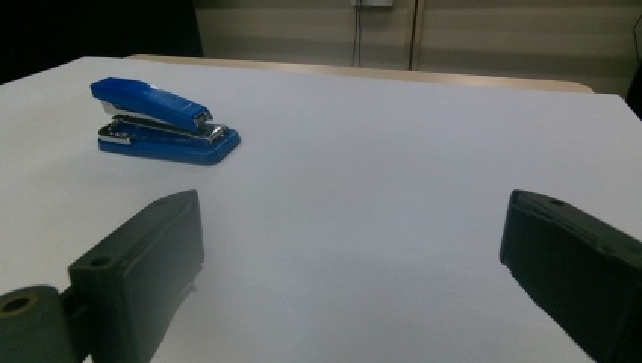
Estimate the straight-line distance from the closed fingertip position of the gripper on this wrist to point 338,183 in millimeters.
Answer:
134

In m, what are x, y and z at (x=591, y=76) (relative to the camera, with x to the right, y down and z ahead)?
(1.046, -0.405, 1.261)

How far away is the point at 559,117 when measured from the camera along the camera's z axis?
0.304 m

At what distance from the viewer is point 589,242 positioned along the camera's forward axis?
0.066 meters

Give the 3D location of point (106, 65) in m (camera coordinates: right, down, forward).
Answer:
(-0.352, -0.190, 0.538)

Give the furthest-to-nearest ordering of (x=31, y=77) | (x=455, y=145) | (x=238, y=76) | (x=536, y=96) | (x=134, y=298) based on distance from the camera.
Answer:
(x=31, y=77) > (x=238, y=76) > (x=536, y=96) > (x=455, y=145) > (x=134, y=298)

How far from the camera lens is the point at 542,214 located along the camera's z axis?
0.256ft

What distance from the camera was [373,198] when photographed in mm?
230

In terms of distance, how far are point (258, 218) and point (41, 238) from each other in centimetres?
14.4

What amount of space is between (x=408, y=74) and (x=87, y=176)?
0.417m

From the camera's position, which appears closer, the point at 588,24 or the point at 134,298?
the point at 134,298

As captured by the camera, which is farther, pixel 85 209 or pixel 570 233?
pixel 85 209

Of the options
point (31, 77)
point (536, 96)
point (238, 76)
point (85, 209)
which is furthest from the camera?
point (31, 77)

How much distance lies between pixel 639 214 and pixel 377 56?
1382 millimetres

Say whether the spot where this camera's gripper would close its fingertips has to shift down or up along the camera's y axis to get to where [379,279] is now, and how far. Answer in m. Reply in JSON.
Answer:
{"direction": "down", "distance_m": 0.046}

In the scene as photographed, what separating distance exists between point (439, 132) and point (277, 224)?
17.5 cm

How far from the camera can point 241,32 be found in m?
1.556

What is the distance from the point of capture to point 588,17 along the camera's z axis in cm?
117.2

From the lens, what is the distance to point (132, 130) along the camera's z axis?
11.79 inches

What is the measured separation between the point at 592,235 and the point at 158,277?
0.091 metres

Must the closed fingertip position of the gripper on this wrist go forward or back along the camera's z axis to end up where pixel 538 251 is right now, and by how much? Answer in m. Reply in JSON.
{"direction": "back", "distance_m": 0.033}

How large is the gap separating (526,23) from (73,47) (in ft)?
4.929

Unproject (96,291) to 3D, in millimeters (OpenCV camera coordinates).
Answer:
(-39, 19, 57)

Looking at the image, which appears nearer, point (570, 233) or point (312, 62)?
point (570, 233)

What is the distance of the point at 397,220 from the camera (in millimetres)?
212

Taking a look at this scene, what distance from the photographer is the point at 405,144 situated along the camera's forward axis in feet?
0.934

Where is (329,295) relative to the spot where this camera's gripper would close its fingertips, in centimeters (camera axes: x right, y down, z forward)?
(-0.4, 5.3, 5.8)
